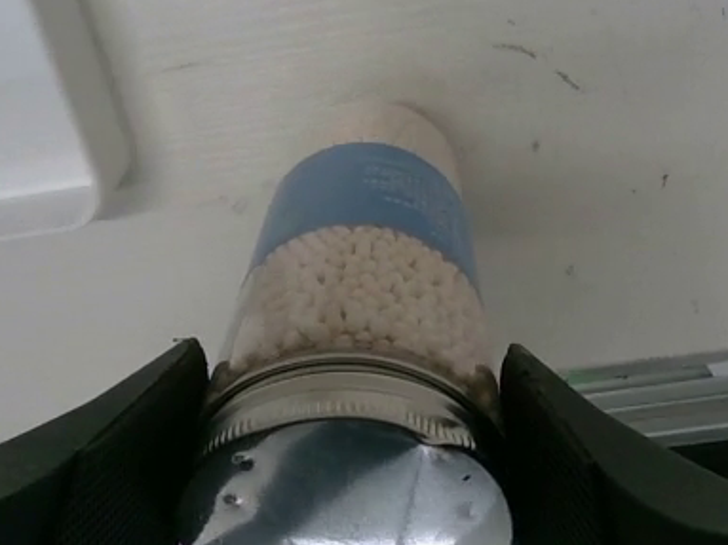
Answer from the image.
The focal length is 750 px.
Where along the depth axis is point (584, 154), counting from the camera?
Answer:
Around 27.3 centimeters
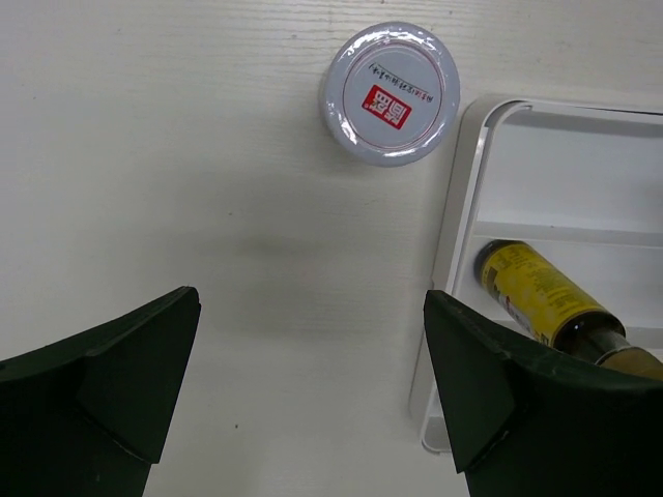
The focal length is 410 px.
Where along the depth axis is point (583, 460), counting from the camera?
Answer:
Around 6.0 centimeters
